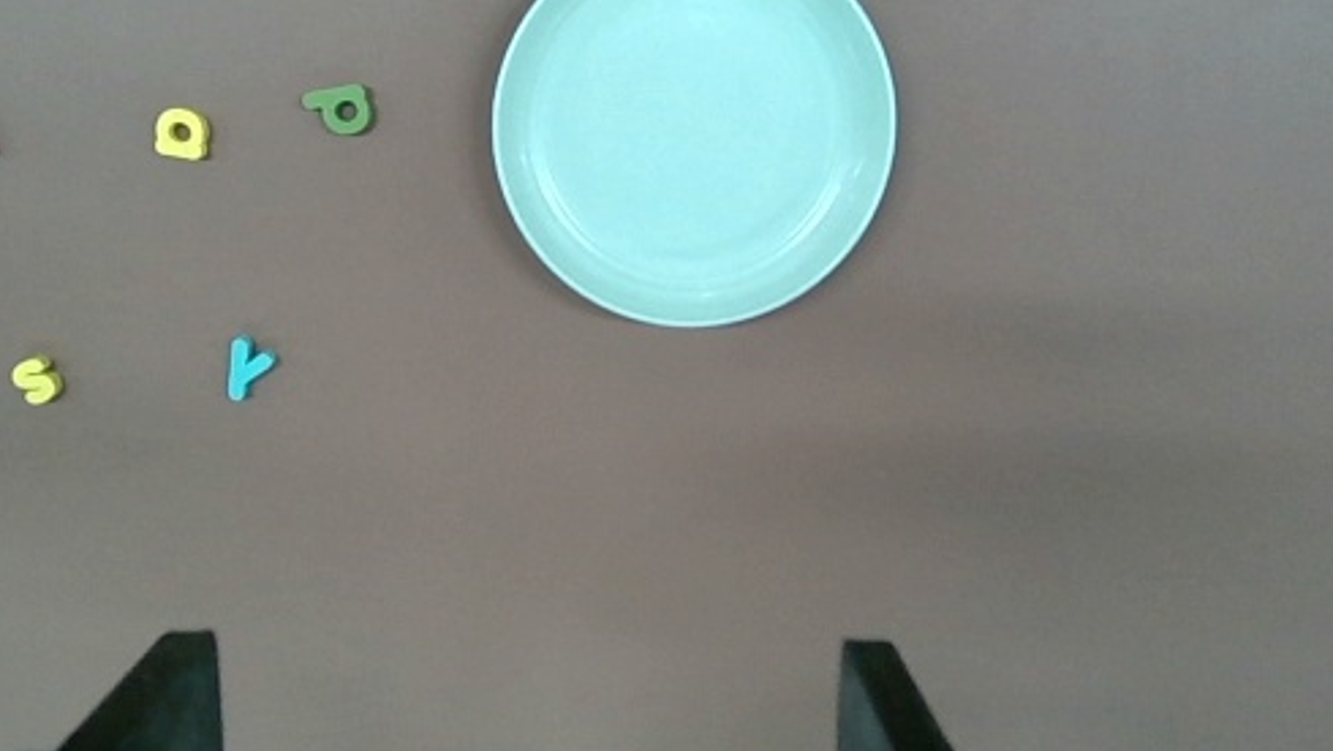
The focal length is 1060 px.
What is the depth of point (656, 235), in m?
0.551
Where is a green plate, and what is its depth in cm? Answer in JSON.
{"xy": [695, 126], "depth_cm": 54.0}
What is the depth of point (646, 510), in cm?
59.0
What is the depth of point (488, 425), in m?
0.581
